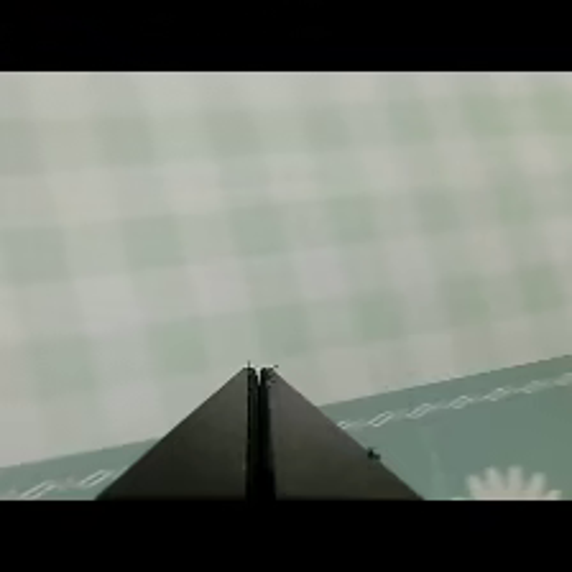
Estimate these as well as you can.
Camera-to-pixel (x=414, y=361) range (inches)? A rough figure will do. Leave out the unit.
18
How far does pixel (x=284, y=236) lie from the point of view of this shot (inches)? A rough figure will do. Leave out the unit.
17
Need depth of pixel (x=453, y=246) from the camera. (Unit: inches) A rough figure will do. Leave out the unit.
19
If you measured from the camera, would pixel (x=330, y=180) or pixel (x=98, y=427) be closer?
pixel (x=98, y=427)
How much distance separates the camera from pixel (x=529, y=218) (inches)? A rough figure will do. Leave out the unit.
20
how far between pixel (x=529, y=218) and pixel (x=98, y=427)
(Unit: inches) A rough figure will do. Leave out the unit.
15
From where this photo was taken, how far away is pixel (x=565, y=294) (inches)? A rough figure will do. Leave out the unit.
20
